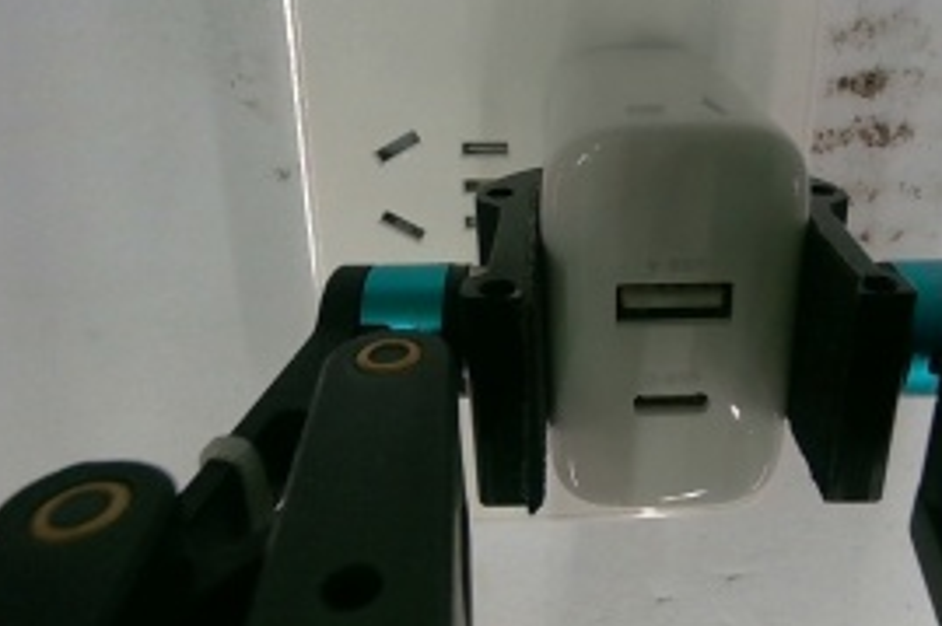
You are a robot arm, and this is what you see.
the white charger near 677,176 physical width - 0.03m
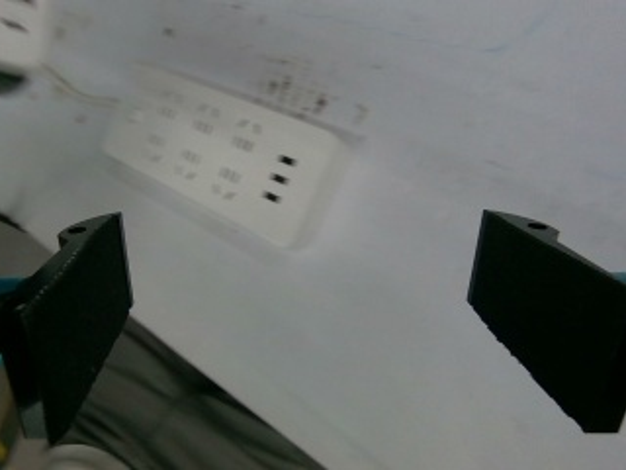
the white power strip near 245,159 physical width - 0.09m
